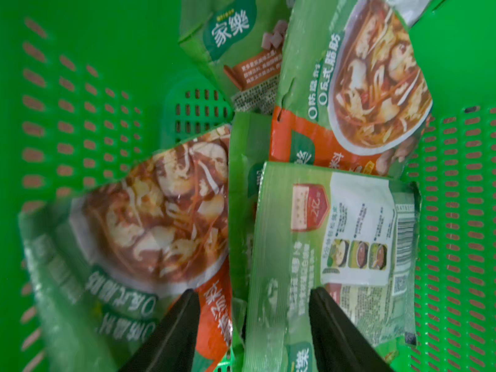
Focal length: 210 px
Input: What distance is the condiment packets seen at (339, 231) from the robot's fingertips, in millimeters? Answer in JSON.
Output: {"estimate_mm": 62}
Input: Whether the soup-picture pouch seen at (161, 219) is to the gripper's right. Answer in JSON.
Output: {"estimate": false}
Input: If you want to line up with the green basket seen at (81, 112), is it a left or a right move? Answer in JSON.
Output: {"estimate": "left"}
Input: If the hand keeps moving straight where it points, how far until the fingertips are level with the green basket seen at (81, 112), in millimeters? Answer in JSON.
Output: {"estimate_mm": 22}
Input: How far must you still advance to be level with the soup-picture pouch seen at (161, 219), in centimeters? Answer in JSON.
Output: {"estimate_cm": 2.0}
